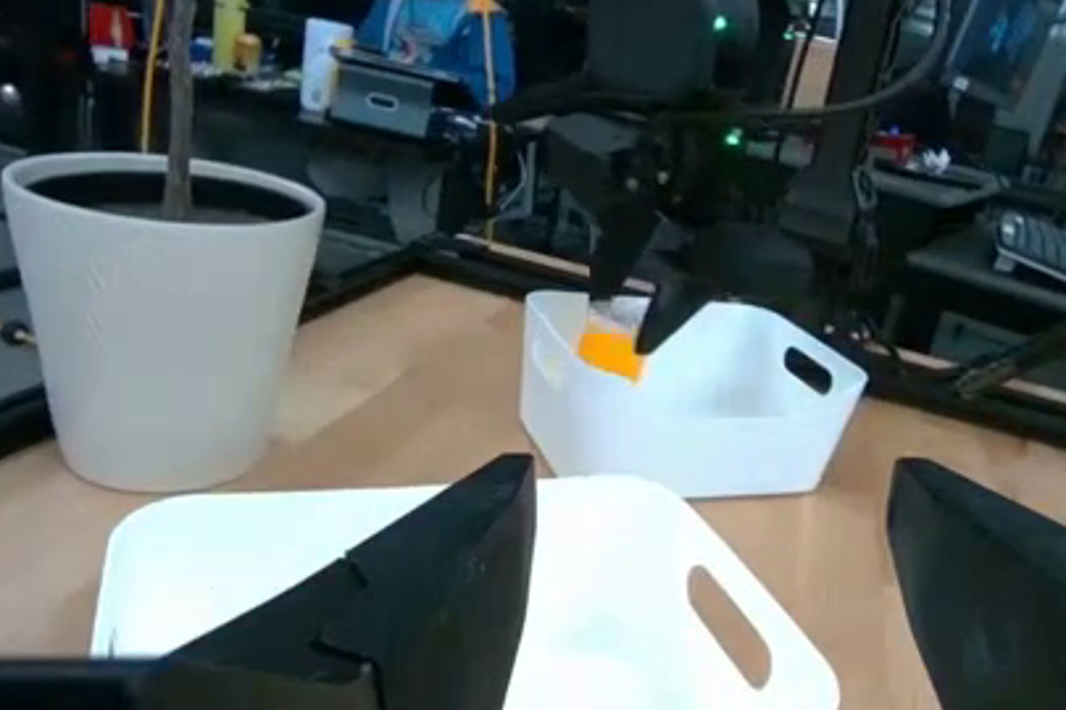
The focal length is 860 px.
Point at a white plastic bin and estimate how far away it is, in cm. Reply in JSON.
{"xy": [717, 427], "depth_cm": 47.7}
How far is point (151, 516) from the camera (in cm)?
25.6
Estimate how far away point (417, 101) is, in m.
2.084
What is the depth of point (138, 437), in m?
0.397
